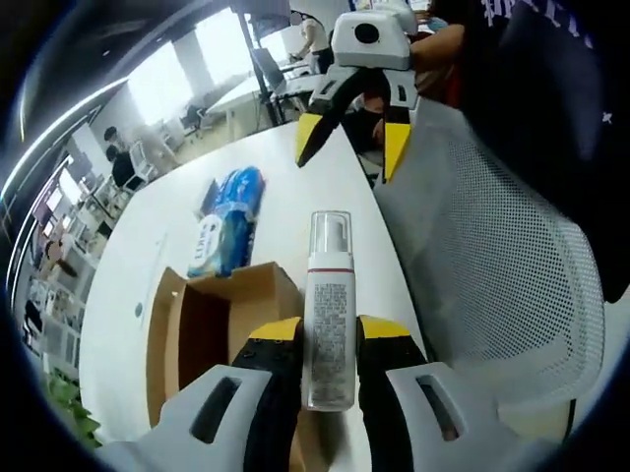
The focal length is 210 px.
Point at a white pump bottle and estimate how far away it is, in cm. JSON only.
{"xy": [329, 324], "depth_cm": 9.8}
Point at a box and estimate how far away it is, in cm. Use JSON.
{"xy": [207, 329], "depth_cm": 25.0}
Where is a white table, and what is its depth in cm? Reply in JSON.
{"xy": [326, 192], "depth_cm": 43.7}
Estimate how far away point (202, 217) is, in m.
0.415
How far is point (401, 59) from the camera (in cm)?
13.6
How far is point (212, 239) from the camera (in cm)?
32.4
